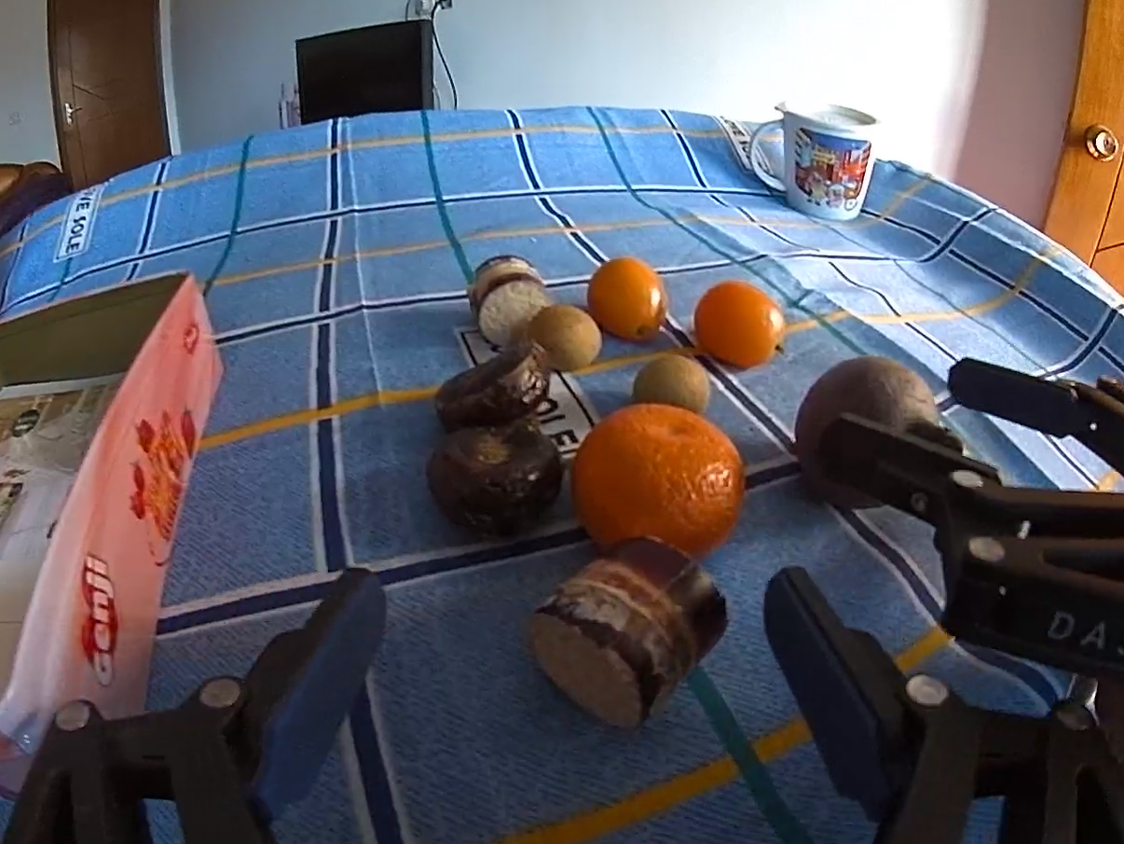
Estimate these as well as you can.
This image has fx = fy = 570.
(1) Relative to the dark round fruit near (881, 389), tell me if the dark brown fruit near (493, 477) is right or left in the image.
Solution: left
(2) Is the dark brown fruit near (493, 477) over 20mm wide? Write 1 for yes and 0 for no.
Solution: 1
(3) Someone wants to drag the dark brown fruit near (493, 477) to the printed mug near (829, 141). Do they drag it right or left in the picture?
Solution: right
(4) Considering only the image's vertical axis, to reach the dark brown fruit near (493, 477), which way does the printed mug need to move?
Solution: down
(5) Would a robot that picked up the dark round fruit near (881, 389) and carried it to the printed mug need to move it farther from the camera or closer to the camera?
Solution: farther
(6) Measured from the camera, is the dark brown fruit near (493, 477) farther or closer than the printed mug?
Solution: closer
